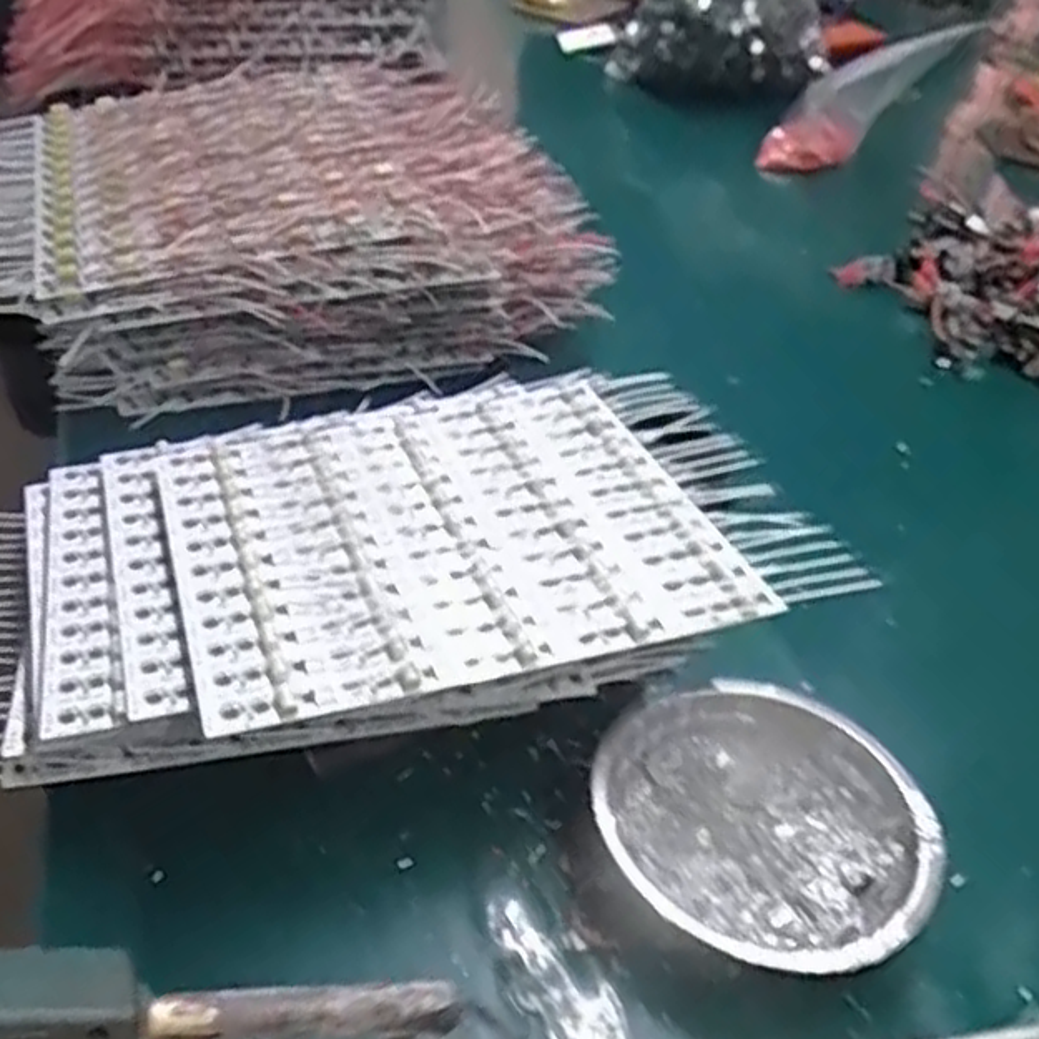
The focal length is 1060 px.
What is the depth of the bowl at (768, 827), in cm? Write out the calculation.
Endpoints: (595, 825), (943, 827)
True size ≈ 14.0 cm
Apparent size = sqrt((943 - 595)^2 + (827 - 825)^2) = 348 px
Depth = focal length * true size / apparent size = 1060 * 14.0 / 348 = 42.6 cm
